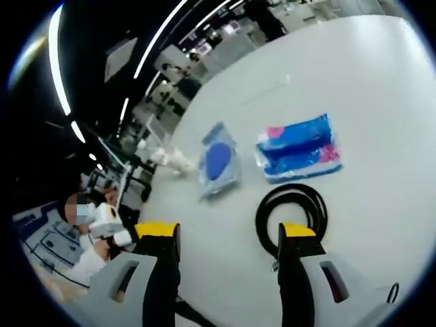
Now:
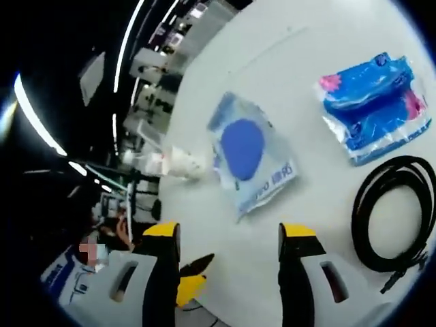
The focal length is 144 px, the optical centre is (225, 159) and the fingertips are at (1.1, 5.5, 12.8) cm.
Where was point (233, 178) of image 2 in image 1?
[206, 178]
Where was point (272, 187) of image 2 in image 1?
[222, 184]
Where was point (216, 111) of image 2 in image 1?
[209, 133]
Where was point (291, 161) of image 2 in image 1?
[236, 173]
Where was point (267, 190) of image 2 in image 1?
[219, 186]
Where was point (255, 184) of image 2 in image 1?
[216, 183]
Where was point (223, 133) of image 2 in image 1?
[209, 148]
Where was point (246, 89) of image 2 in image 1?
[233, 123]
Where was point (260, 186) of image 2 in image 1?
[217, 184]
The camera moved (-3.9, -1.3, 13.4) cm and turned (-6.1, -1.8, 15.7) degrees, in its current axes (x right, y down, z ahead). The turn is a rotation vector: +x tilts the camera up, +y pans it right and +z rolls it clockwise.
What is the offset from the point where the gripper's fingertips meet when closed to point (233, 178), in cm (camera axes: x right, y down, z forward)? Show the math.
In image 1: (206, 178)
Lens distortion: small
Without the rotation = (206, 178) rotated by (6.1, 1.8, -15.7) degrees = (214, 166)
Shift in x = 214 - 233 = -19 px
Pixels from centre = 214 - 225 = -11 px
Depth = (focal length · move right - pixels from centre · move ahead) / shift = (144 · (-3.9) - (-11) · 13.4) / (-19) = (-561.6 - (-147.4)) / (-19) = -414.2 / (-19) = 21.8 cm
Right of the camera = (x - centre x) · depth / focal length = (233 - 225) · 21.8 / 144 = 1.2 cm
Down from the camera = (y - centre y) · depth / focal length = (178 - 159) · 21.8 / 144 = 2.9 cm
From the fingertips = (right, down, depth) - fingertips = (1.2, 2.9, 21.8) - (1.1, 5.5, 12.8) = (0.1, -2.6, 9.0) cm
Would closing now pinch that exact spot? no
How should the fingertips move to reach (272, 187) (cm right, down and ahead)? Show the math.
In image 1: (222, 184)
Lens distortion: small
Without the rotation = (222, 184) rotated by (6.1, 1.8, -15.7) degrees = (231, 168)
Shift in x = 231 - 272 = -41 px
Pixels from centre = 231 - 225 = 6 px
Depth = (focal length · move right - pixels from centre · move ahead) / shift = (144 · (-3.9) - 6 · 13.4) / (-41) = (-561.6 - 80.4) / (-41) = -642 / (-41) = 15.7 cm
Right of the camera ≈ 5.5 cm
Down from the camera ≈ 3.2 cm
From the fingertips = (right, down, depth) - fingertips = (5.5, 3.2, 15.7) - (1.1, 5.5, 12.8) = (4.4, -2.3, 2.9) cm
Would closing now pinch that exact spot? no
